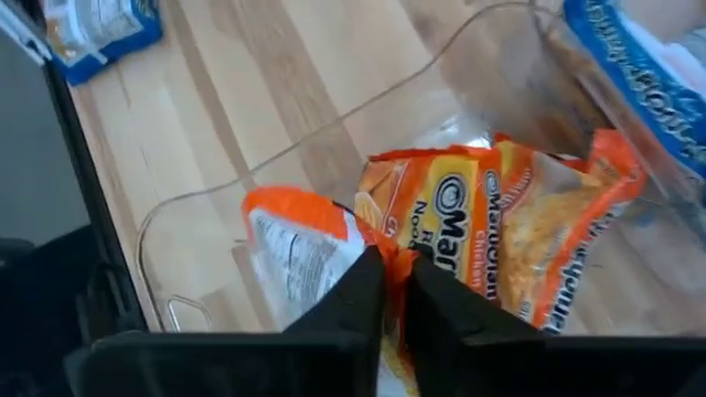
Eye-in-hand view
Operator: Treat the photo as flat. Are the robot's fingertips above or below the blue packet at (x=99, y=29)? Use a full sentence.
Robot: In the photo, the robot's fingertips are below the blue packet at (x=99, y=29).
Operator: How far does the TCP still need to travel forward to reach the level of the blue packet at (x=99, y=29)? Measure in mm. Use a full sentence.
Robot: Along the tool axis, the blue packet at (x=99, y=29) sits beyond the tool tip by 269 mm.
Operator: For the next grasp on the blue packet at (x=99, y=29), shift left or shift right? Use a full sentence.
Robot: The side of the gripper that the blue packet at (x=99, y=29) is on is the left.
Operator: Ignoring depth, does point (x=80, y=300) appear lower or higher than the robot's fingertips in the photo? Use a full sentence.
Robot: Point (x=80, y=300) is lower in the photo.
